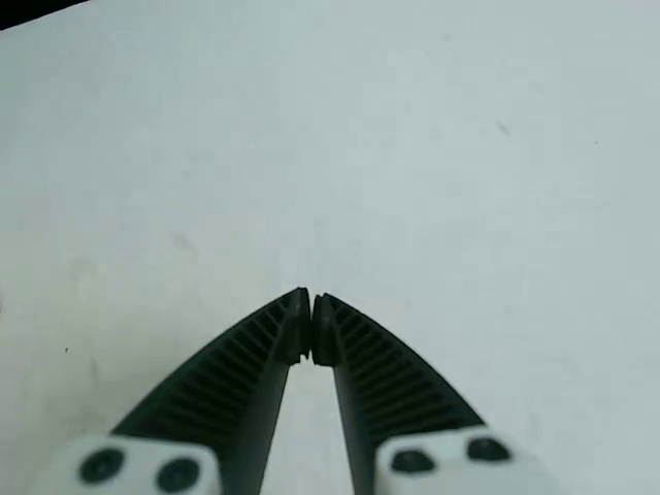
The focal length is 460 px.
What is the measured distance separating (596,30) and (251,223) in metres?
0.266

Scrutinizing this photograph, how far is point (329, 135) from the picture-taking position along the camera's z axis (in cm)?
29.8

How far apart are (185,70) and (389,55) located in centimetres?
14.2

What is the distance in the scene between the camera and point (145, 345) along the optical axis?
25.3 centimetres

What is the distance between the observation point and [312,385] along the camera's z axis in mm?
240

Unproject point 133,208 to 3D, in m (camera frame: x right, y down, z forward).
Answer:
(-0.127, -0.024, 0.287)

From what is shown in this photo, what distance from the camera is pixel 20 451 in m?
0.237

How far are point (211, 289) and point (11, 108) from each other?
20.5cm

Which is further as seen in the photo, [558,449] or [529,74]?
[529,74]

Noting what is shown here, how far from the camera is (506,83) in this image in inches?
11.99

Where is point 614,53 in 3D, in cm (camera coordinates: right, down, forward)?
(18.1, -12.9, 30.8)

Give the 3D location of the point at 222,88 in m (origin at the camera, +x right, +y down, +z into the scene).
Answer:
(-0.080, -0.109, 0.318)

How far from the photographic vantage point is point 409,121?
29.8 cm

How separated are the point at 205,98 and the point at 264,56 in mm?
52

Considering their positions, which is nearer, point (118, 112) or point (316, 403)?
point (316, 403)

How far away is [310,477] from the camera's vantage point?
224 millimetres

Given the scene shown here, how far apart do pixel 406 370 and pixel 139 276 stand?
0.213 metres

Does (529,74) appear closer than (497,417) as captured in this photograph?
No

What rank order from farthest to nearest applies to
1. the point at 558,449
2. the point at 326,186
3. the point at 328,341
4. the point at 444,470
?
the point at 326,186 → the point at 558,449 → the point at 328,341 → the point at 444,470

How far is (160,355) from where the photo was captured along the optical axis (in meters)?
0.251

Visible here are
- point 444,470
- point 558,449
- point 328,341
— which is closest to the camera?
point 444,470

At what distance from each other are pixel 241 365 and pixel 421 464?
4.5 cm

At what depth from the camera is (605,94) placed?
296mm
